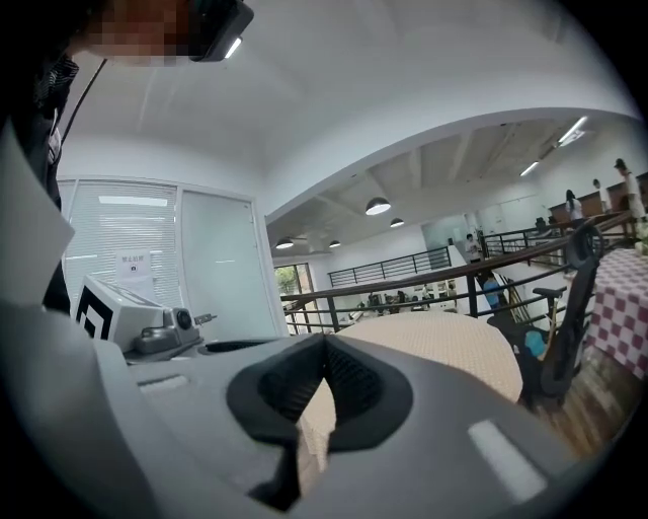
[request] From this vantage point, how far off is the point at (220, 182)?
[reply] About 166.6 centimetres
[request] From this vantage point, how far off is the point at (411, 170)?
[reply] About 451.6 centimetres
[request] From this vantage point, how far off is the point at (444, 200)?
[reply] About 565.3 centimetres
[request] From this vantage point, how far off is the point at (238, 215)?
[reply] About 187.2 centimetres
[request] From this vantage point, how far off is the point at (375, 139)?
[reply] About 130.1 centimetres
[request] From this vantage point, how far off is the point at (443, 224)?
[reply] About 620.4 centimetres
